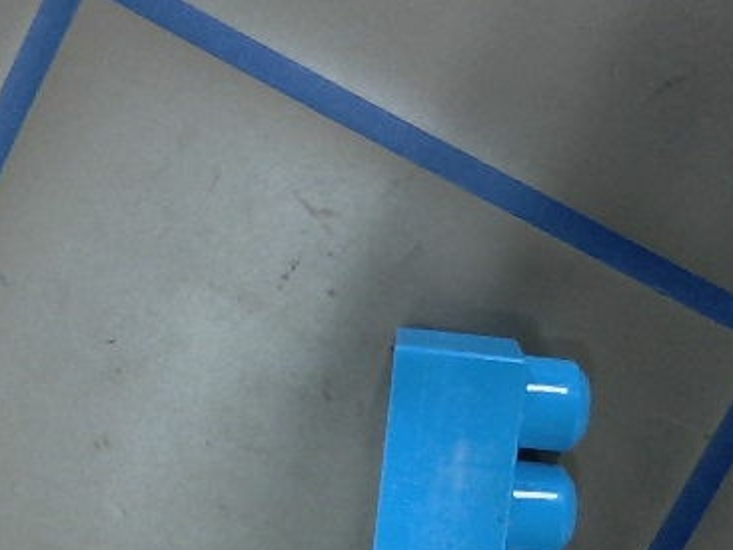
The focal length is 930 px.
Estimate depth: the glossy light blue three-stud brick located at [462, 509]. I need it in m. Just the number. 0.260
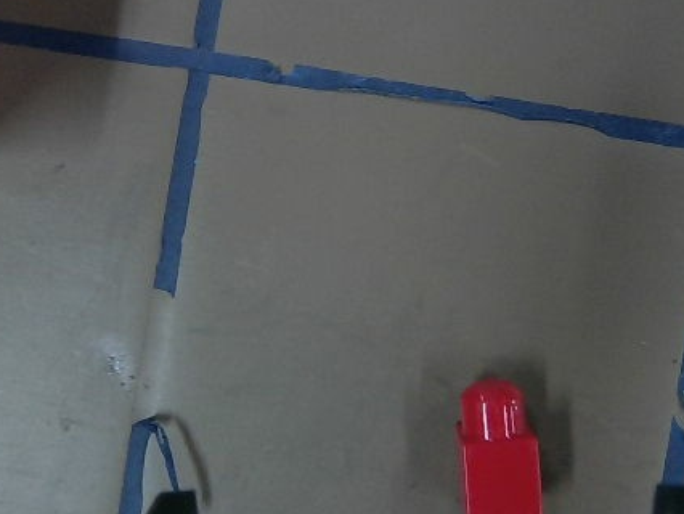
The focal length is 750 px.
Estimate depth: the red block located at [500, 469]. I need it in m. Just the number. 0.304
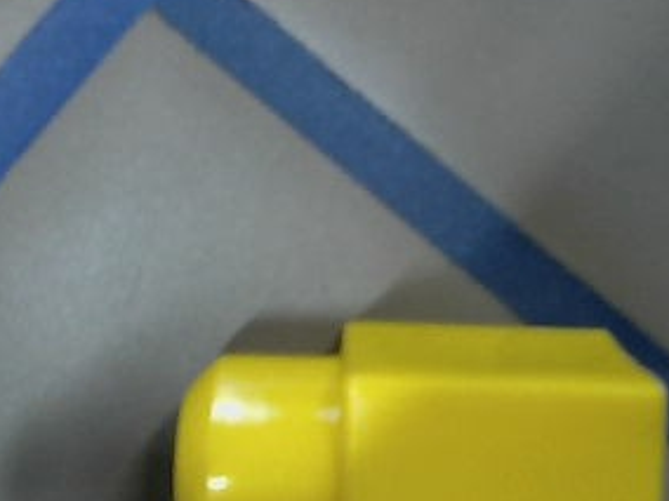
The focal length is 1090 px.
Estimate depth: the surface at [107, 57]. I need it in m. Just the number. 0.157
